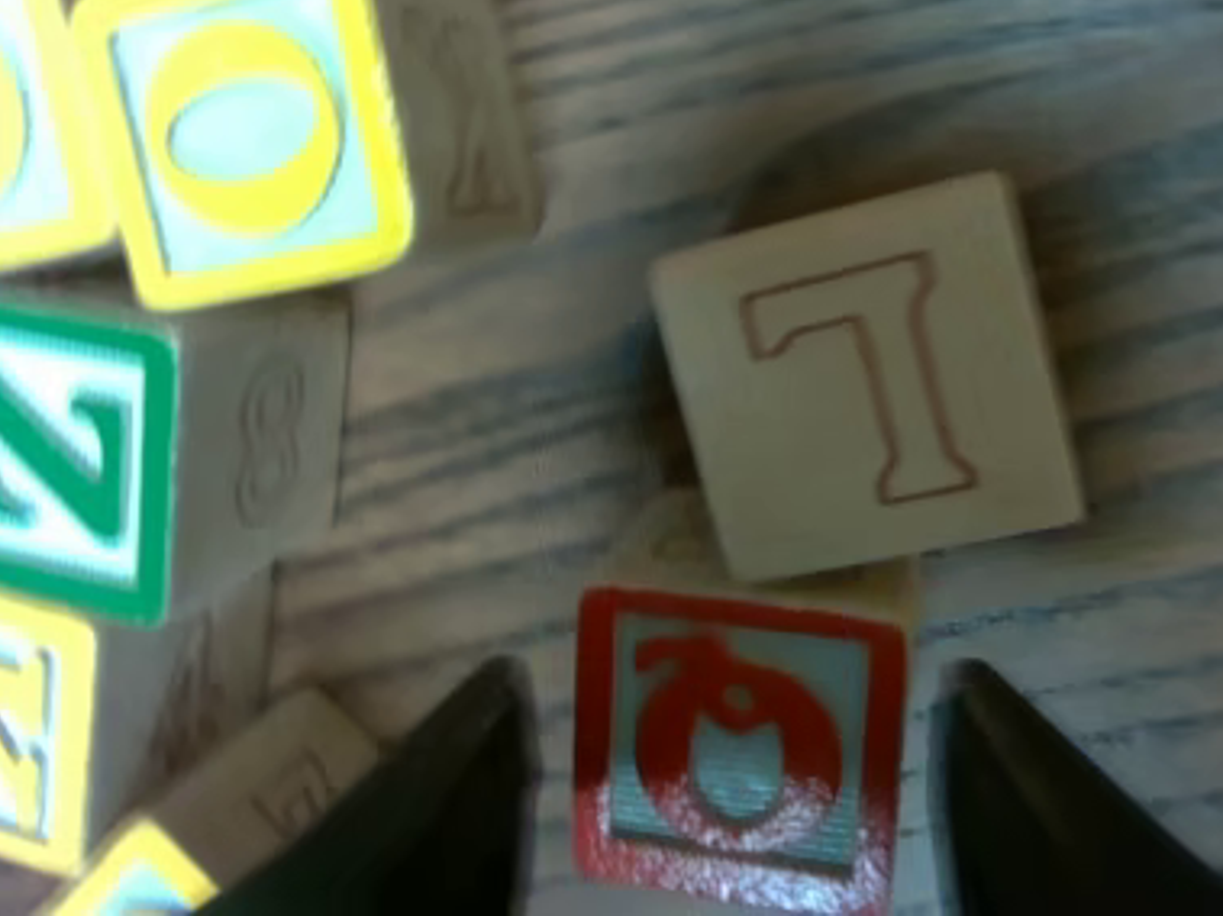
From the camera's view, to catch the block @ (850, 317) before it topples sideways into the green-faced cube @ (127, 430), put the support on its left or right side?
left
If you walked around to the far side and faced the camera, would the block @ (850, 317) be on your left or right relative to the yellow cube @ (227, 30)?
left
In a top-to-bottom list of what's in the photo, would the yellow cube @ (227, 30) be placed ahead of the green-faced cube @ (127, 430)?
yes
